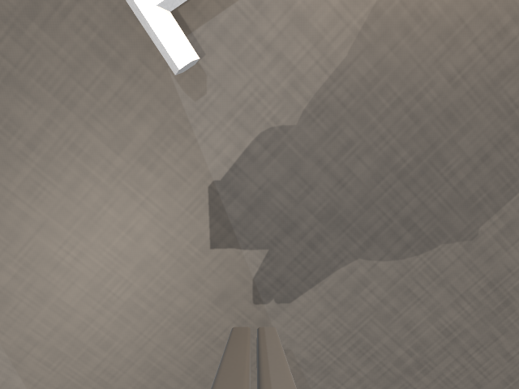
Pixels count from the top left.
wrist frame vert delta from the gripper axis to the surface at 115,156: up 5.5 cm
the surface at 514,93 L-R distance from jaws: right 8.3 cm
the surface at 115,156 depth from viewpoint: 11.0 cm
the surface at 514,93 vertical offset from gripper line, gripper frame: up 7.4 cm
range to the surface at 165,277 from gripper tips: 3.7 cm
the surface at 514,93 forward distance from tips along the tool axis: 2.0 cm
